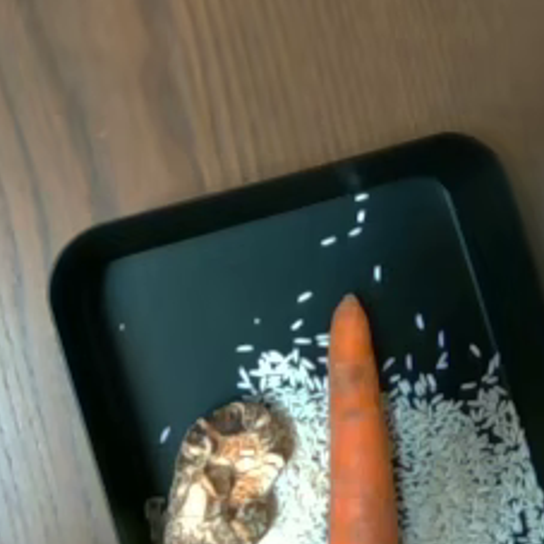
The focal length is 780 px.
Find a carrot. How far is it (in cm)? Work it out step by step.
Position in the image: (365, 530)
Edges: (331, 469), (391, 469)
Apparent span = 391 - 331 = 60 px
Physical span ≈ 2.4 cm
Depth = focal length × physical span / apparent span = 780 × 2.4 / 60 = 31.2 cm
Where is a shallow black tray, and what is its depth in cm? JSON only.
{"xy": [168, 279], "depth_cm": 32.2}
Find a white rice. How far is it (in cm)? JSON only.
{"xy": [478, 540], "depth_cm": 33.9}
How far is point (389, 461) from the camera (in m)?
0.321
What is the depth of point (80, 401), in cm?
29.0
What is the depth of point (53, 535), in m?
0.304
